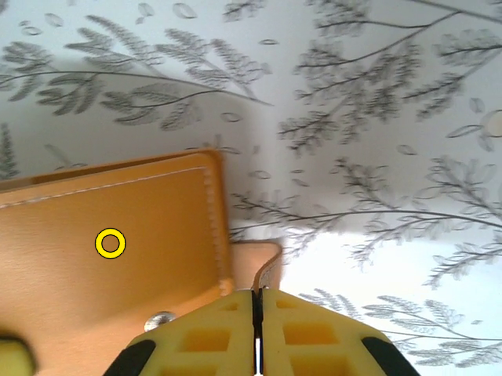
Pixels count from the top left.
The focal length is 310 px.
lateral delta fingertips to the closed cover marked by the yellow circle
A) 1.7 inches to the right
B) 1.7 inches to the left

B)

